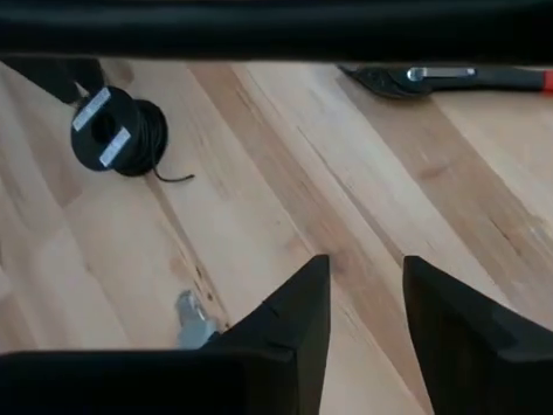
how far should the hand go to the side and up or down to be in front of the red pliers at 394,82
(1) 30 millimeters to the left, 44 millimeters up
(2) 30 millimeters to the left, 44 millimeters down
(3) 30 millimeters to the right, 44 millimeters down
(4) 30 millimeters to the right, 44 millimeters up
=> 4
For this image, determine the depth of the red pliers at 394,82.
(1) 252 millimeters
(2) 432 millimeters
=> 1
